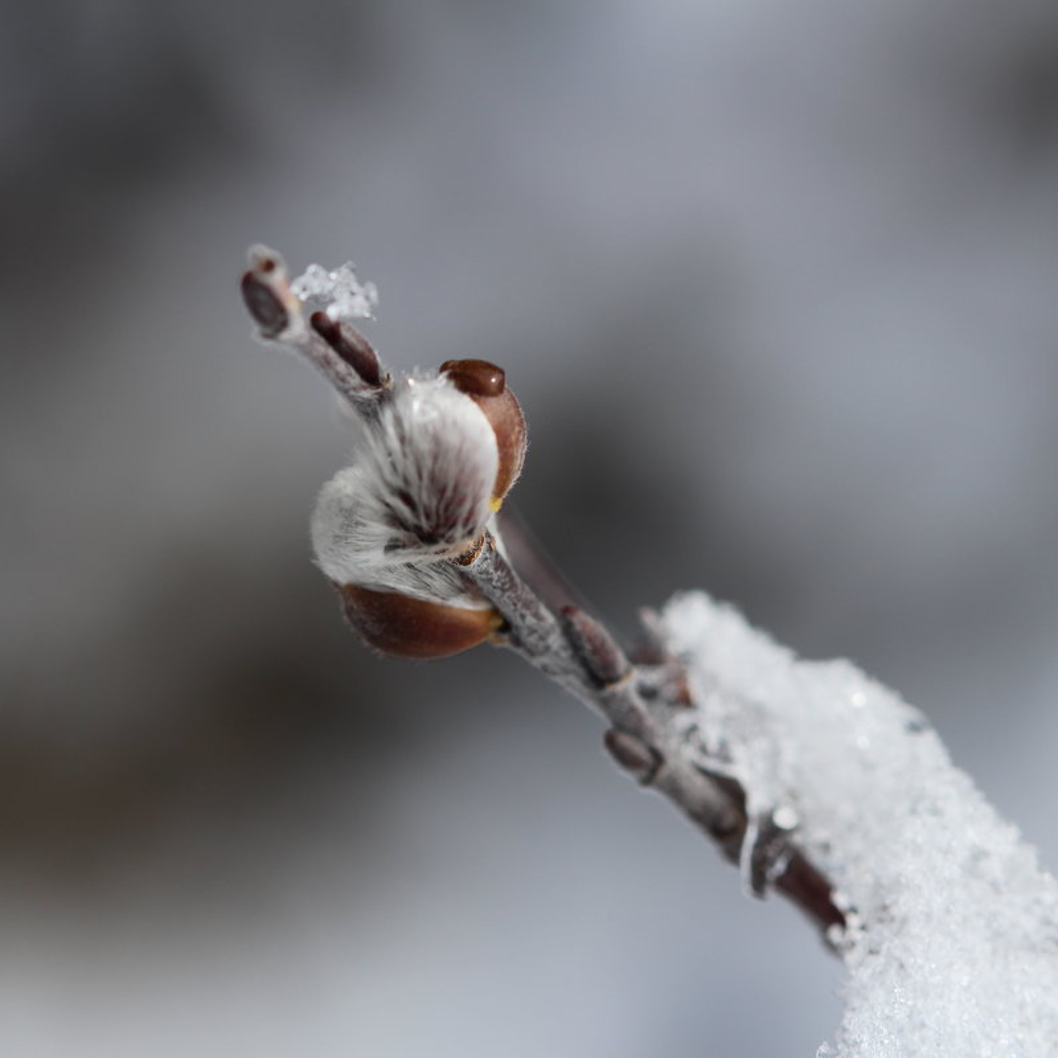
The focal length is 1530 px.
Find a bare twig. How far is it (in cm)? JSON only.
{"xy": [566, 634], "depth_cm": 8.4}
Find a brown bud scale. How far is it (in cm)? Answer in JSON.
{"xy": [413, 623], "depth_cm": 7.6}
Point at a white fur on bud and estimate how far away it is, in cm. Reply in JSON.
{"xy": [410, 497], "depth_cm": 6.5}
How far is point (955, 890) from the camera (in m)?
0.089
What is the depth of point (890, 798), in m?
0.096
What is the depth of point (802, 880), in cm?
9.8
